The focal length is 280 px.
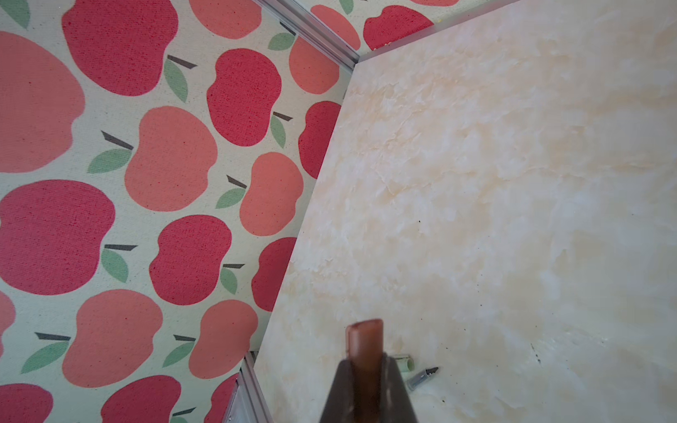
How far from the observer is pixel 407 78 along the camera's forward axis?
475 mm

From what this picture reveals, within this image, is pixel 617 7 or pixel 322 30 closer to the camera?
pixel 617 7

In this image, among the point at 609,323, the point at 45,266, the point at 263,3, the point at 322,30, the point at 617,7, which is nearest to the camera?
the point at 609,323

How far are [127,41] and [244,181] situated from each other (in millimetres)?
288

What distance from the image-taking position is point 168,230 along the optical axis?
1.937 feet

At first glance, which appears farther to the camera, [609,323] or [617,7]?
[617,7]

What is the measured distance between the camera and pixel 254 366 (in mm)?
659

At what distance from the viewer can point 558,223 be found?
23.4 centimetres

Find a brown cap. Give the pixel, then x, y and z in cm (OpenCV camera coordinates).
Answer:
(366,365), at (0.9, 4.7, 9.0)

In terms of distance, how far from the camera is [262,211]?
0.67 m

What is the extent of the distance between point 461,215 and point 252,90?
510 millimetres

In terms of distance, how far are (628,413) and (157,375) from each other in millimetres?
765

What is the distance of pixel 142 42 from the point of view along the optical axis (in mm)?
525

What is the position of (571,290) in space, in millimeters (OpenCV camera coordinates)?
(195, 62, 214)

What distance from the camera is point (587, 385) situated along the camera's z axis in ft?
0.63

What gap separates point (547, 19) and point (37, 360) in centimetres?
90.4

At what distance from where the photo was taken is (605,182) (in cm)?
21.2

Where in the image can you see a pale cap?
(404, 362)

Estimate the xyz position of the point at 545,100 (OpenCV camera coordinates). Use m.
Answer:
(0.216, -0.108, 0.271)
